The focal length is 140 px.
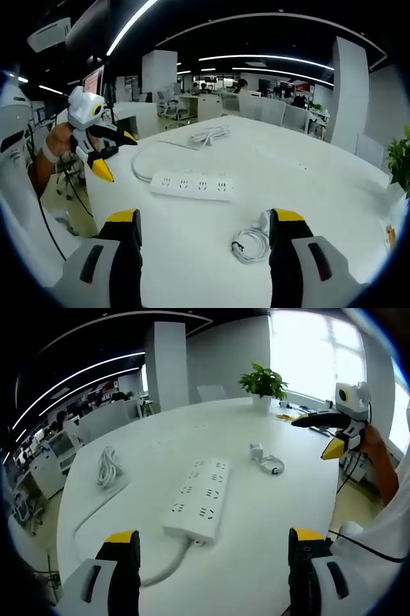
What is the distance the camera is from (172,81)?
4.13 m

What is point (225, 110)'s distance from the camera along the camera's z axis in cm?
239.0

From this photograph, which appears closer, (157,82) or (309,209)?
(309,209)

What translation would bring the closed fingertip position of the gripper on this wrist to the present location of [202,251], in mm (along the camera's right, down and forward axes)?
(-14, 111, 59)

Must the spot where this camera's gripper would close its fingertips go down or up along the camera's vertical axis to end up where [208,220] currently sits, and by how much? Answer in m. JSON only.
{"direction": "down", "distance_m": 0.079}

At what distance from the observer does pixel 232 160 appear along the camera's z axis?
464mm

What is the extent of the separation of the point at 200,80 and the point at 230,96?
333.8 centimetres

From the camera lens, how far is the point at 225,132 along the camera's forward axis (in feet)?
2.23

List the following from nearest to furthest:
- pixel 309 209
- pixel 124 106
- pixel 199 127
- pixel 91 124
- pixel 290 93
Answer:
pixel 91 124, pixel 309 209, pixel 199 127, pixel 124 106, pixel 290 93

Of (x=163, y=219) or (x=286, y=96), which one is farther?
(x=286, y=96)

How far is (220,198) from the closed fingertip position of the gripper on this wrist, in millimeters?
176

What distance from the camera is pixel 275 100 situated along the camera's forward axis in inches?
40.68

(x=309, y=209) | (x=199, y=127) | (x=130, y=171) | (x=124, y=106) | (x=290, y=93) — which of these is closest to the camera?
(x=309, y=209)

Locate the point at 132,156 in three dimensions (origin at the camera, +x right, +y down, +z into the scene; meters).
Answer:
(-0.281, 0.010, 0.480)

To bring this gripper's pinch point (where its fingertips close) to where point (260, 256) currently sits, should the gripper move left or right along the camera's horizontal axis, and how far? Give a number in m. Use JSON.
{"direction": "right", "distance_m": 0.083}

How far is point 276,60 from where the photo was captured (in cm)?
366.6

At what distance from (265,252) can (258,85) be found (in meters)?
5.39

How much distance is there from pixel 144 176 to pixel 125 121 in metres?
1.99

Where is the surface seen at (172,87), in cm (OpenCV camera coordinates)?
(-96.6, -199.8, 369.0)

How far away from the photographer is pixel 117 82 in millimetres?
3825

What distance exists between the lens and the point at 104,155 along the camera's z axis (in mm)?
452

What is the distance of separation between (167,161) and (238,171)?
23.9cm

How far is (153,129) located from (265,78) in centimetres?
459.8

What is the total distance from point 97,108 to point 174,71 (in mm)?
4802

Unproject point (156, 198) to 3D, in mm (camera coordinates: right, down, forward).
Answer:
(-115, 108, 299)

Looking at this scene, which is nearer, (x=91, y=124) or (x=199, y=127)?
(x=91, y=124)

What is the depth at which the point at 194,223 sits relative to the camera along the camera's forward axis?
0.24 m
